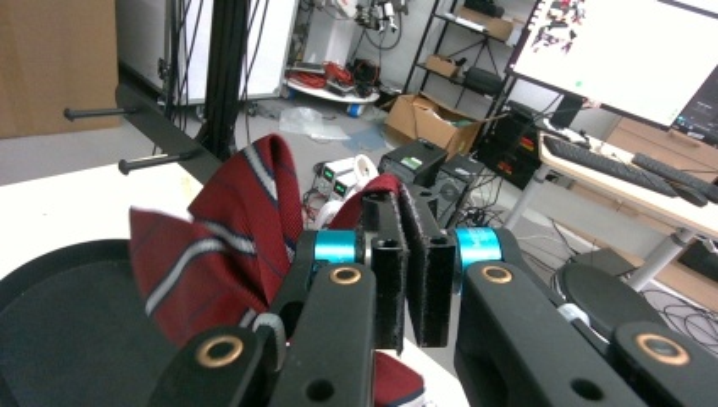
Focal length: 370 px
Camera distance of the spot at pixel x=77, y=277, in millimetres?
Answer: Around 338 mm.
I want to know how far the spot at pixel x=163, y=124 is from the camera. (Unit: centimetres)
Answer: Around 23.2 cm.
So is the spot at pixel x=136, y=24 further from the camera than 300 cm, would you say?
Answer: Nope.
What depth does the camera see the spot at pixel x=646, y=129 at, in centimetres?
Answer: Around 196.5 cm.
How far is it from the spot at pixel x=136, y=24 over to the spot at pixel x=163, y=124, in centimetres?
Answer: Around 212.1 cm.
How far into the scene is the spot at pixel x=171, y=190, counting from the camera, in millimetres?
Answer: Around 488 mm.
